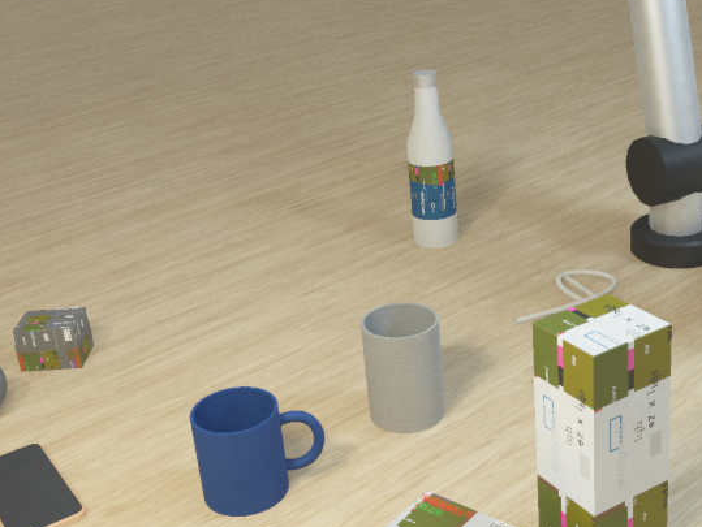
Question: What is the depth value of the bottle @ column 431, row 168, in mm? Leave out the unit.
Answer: 1339

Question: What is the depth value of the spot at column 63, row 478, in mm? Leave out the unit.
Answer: 968

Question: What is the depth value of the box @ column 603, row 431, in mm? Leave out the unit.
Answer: 740

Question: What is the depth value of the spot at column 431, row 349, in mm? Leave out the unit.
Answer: 972

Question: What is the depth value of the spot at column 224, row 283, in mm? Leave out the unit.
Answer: 1347

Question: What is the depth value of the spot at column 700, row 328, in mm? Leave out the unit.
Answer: 1123

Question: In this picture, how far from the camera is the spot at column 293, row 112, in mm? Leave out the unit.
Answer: 2054

